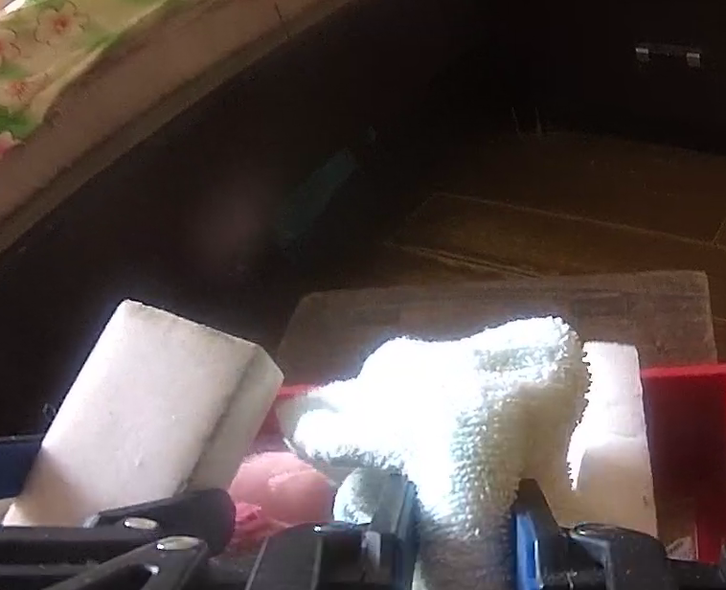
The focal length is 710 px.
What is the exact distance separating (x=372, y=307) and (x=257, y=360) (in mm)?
263

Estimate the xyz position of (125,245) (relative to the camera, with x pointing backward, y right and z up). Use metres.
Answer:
(-0.635, -0.219, 0.046)

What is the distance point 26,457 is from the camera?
0.197 m

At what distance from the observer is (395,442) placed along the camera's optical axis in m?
0.128

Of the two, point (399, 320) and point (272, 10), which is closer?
point (399, 320)

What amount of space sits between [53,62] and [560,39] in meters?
0.662

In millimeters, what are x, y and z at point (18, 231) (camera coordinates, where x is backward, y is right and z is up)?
(-553, -292, 55)

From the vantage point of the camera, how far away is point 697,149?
0.892 m

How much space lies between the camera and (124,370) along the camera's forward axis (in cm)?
20.6

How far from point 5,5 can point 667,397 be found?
790mm

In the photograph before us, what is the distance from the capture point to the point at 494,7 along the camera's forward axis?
939 mm

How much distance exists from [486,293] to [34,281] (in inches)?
15.06

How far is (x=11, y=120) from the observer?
1.653ft

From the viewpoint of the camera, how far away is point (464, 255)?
0.885 meters

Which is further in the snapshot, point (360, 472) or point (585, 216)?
point (585, 216)

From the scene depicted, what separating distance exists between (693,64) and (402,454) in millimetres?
851

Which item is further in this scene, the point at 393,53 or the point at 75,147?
the point at 393,53

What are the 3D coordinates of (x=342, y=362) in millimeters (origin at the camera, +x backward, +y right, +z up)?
(-428, -13, -40)

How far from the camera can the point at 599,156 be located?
96.0 cm

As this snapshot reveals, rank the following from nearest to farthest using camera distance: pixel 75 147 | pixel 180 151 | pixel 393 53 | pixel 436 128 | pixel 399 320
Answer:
pixel 399 320
pixel 75 147
pixel 180 151
pixel 393 53
pixel 436 128

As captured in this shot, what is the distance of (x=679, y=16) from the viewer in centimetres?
77.1

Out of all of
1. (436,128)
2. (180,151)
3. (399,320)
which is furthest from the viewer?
(436,128)

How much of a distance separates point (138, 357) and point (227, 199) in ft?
1.731
